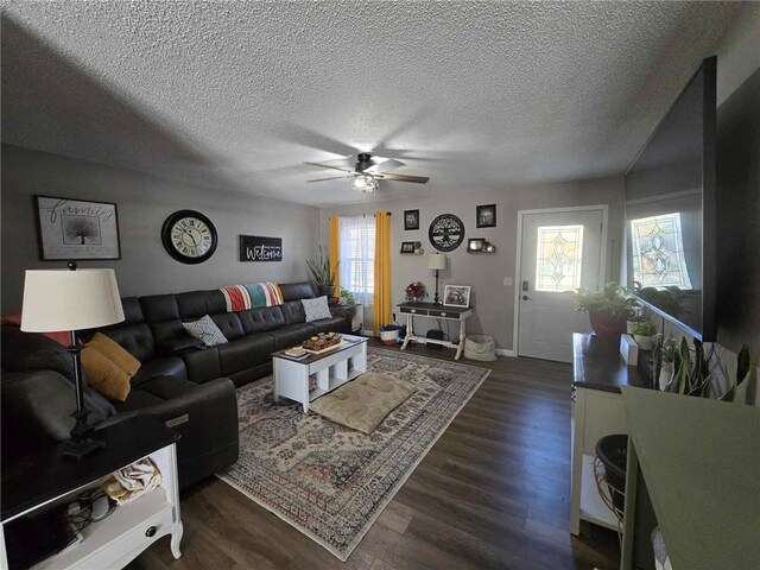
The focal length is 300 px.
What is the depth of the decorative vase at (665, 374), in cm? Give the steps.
Edges: (667, 362), (663, 390)
Actual size: about 12.9 cm
Apparent size = sqrt((667 - 663)^2 + (390 - 362)^2) = 28 px
Depth = focal length * actual size / apparent size = 300 * 12.9 / 28 = 138.2 cm
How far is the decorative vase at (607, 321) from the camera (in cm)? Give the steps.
Edges: (589, 322), (626, 322)
Actual size: about 28.1 cm
Apparent size = 626 - 589 = 37 px
Depth = focal length * actual size / apparent size = 300 * 28.1 / 37 = 227.8 cm
